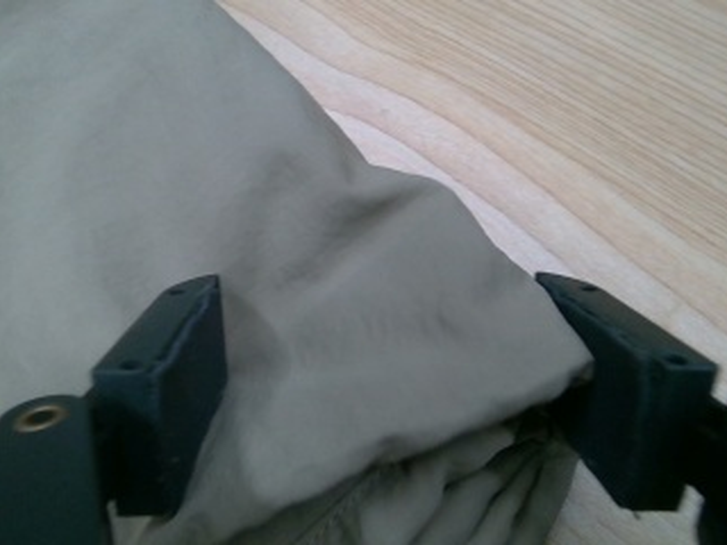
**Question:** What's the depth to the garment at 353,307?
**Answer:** 0.093 meters

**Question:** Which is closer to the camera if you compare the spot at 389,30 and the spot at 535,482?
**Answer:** the spot at 535,482

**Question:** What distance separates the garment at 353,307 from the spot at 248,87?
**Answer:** 0.069 meters

